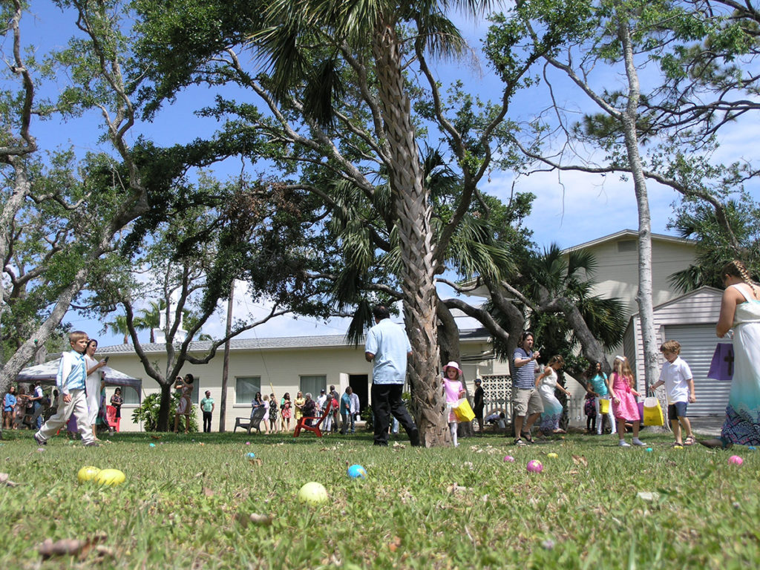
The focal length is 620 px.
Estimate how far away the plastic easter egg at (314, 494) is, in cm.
293.4
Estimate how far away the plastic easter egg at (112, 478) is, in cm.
342.4
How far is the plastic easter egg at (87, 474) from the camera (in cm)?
355.9
